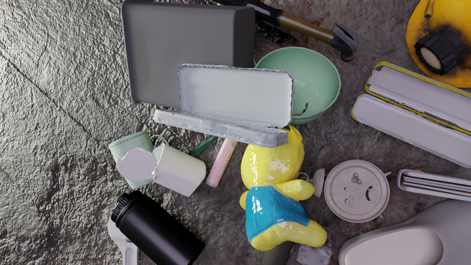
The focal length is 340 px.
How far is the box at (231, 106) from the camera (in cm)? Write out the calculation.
Opposite edges: (154, 111), (287, 137)
Real size ≈ 21.0 cm
Apparent size = sqrt((287 - 154)^2 + (137 - 111)^2) = 136 px
Distance = focal length * real size / apparent size = 340 * 21.0 / 136 = 52.5 cm
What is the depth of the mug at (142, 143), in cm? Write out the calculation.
Opposite edges: (114, 161), (164, 139)
Real size ≈ 11.3 cm
Apparent size = sqrt((164 - 114)^2 + (161 - 139)^2) = 55 px
Distance = focal length * real size / apparent size = 340 * 11.3 / 55 = 69.9 cm
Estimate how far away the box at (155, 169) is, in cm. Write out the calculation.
Opposite edges: (117, 159), (200, 184)
Real size ≈ 16.3 cm
Apparent size = sqrt((200 - 117)^2 + (184 - 159)^2) = 87 px
Distance = focal length * real size / apparent size = 340 * 16.3 / 87 = 63.7 cm
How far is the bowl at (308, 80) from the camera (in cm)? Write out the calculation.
Opposite edges: (279, 48), (322, 114)
Real size ≈ 14.1 cm
Apparent size = sqrt((322 - 279)^2 + (114 - 48)^2) = 79 px
Distance = focal length * real size / apparent size = 340 * 14.1 / 79 = 60.7 cm
